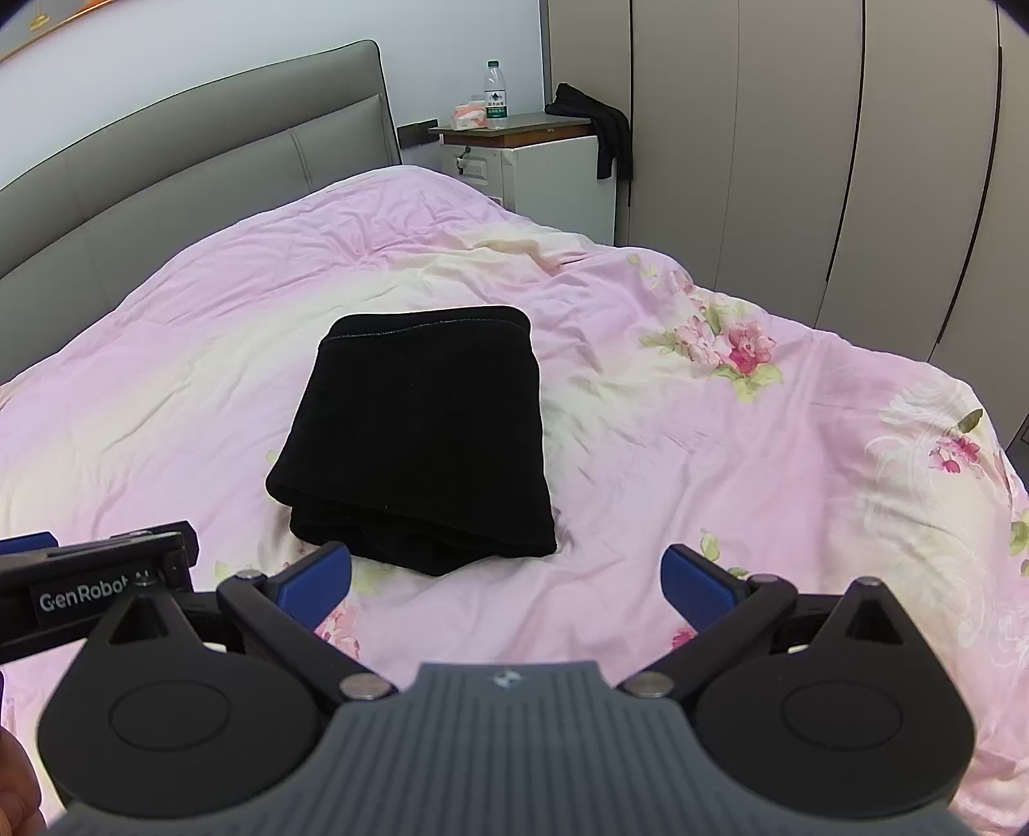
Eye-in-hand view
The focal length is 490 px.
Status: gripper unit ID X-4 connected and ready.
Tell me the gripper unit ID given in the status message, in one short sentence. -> The gripper unit ID is X-4.
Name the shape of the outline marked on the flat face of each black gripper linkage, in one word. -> Oval
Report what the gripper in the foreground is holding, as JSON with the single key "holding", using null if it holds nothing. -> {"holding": null}
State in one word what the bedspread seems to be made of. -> Fabric
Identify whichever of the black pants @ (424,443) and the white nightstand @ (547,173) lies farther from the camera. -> white nightstand
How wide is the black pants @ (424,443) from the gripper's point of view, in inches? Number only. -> 9.8
